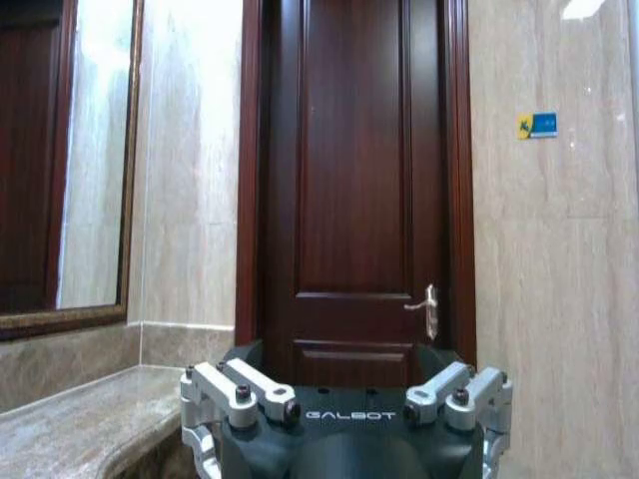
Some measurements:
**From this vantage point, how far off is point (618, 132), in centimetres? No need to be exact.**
109

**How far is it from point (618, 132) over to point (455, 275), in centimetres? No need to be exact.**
65

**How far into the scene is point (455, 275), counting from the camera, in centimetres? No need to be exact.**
111

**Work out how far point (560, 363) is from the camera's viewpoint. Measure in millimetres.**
1053

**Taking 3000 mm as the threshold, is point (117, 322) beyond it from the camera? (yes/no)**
No

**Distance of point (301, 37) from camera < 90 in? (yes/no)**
Yes

